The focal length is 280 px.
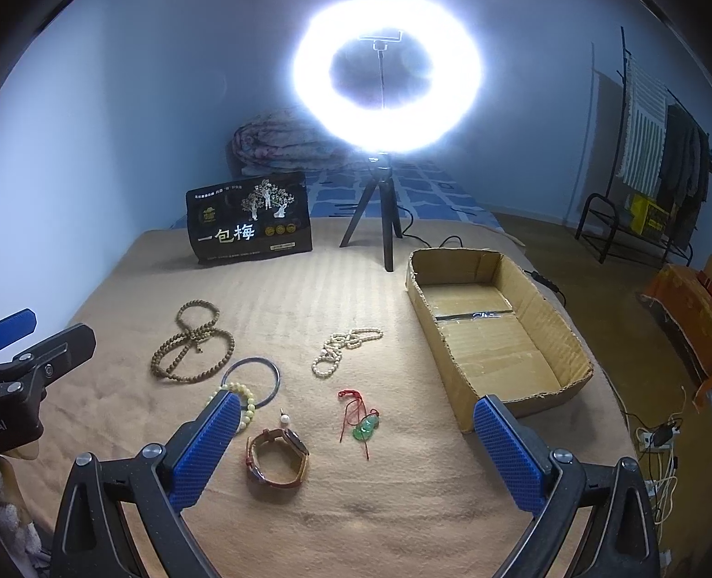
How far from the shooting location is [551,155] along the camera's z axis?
57.15 inches

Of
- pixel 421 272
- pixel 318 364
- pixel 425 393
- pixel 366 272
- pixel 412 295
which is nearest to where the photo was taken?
pixel 425 393

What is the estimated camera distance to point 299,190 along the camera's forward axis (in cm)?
49.4

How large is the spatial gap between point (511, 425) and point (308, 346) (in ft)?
0.958

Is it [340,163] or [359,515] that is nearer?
[359,515]

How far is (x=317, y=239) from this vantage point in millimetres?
582

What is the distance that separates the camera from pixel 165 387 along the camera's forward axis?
0.913ft

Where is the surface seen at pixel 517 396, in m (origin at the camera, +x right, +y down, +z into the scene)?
(0.185, 0.119, 0.266)

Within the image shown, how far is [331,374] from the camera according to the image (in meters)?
0.309

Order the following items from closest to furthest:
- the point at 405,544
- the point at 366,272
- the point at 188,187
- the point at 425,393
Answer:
the point at 405,544, the point at 425,393, the point at 366,272, the point at 188,187

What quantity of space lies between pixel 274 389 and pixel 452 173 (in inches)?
69.28

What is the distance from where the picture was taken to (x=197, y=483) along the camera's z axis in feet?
0.203

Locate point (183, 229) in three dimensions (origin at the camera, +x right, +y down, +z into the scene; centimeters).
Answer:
(-45.9, -16.7, 64.5)

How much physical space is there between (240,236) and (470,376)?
44.3 cm

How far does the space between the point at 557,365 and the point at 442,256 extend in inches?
9.18

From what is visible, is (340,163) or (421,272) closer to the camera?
(421,272)

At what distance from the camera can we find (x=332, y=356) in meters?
0.331

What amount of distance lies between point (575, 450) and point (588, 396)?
0.303ft

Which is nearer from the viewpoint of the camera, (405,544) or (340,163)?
(405,544)

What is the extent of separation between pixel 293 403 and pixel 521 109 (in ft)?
6.582

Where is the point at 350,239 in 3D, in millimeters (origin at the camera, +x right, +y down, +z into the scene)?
(-11, -105, 584)

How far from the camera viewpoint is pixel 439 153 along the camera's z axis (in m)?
1.579

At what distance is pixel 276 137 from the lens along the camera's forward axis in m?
1.061
